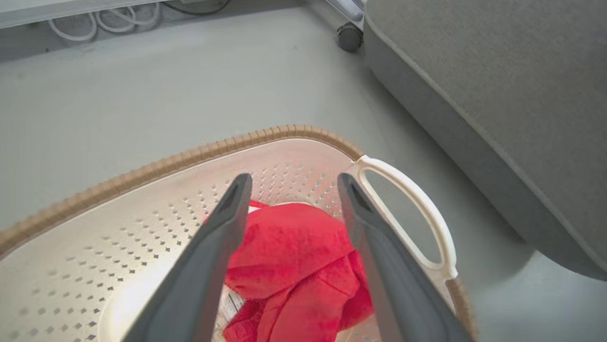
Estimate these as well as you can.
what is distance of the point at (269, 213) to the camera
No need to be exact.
In camera coordinates, the point at (269, 213) has a depth of 8 inches.
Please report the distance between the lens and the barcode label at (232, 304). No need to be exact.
The distance between the lens and the barcode label at (232, 304) is 10 inches.
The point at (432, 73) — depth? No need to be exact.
Seen from the camera, the point at (432, 73) lies at a depth of 13 inches.
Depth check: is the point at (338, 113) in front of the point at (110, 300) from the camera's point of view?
No.
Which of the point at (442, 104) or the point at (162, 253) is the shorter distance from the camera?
Of the point at (442, 104) and the point at (162, 253), the one in front from the camera's view is the point at (162, 253).
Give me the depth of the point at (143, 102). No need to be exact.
The estimated depth of the point at (143, 102) from the camera is 14 inches.
